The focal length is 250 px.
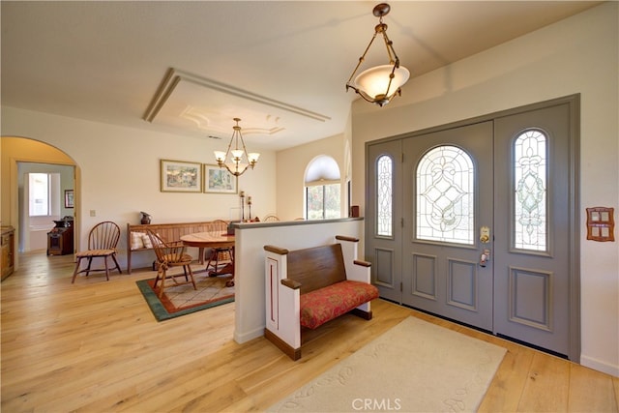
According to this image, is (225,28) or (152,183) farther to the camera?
(152,183)

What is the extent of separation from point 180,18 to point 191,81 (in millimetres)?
1008

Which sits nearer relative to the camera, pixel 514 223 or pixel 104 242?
pixel 514 223

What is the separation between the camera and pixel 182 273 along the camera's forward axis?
4.62 metres

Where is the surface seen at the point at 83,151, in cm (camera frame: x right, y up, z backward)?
(-411, 100, -458)

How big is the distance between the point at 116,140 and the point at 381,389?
587cm

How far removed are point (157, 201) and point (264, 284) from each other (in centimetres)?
406

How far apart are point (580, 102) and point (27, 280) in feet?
24.8

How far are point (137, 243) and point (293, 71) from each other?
4299mm

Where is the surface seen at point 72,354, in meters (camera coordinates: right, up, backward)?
(-2.07, -1.29, -2.19)

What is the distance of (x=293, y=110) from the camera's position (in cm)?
405

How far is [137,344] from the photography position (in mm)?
2354

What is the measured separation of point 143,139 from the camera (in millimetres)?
5172

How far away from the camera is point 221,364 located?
6.81 feet

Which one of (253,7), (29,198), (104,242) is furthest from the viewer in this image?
(29,198)

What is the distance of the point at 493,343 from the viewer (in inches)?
92.4

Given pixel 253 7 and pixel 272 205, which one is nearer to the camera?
pixel 253 7

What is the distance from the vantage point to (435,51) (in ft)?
8.43

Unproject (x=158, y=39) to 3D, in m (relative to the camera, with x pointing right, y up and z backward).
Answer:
(-1.39, 1.54, -2.31)

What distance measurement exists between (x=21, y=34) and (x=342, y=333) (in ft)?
13.2

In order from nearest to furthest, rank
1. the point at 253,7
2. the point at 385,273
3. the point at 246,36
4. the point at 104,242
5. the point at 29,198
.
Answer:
the point at 253,7, the point at 246,36, the point at 385,273, the point at 104,242, the point at 29,198

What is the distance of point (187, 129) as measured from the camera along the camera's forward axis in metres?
5.02

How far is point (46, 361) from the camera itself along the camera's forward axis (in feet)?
6.88
